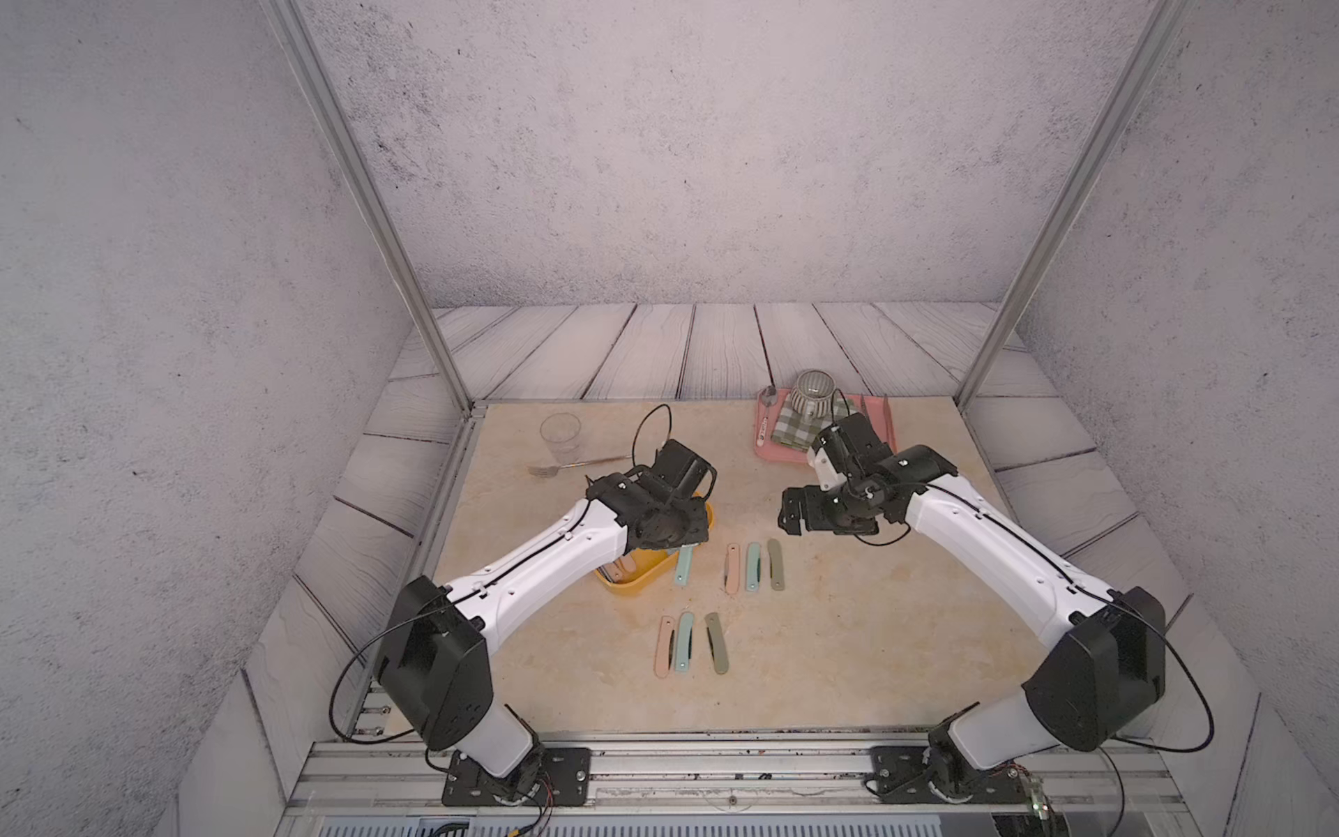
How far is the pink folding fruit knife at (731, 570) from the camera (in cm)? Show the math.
Real span ≈ 9.8 cm
Endpoints: (731, 543), (731, 598)
Span in pixels = 598 - 543 = 55 px
Focal length ≈ 530 px
Depth = focal length · real span / span in pixels = 530 · 9.8 / 55 = 94.4 cm
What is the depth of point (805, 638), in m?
0.88
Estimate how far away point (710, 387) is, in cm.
124.7
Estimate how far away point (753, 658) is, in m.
0.86
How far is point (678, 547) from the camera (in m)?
0.74
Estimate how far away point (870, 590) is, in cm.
94.0
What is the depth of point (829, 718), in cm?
80.5
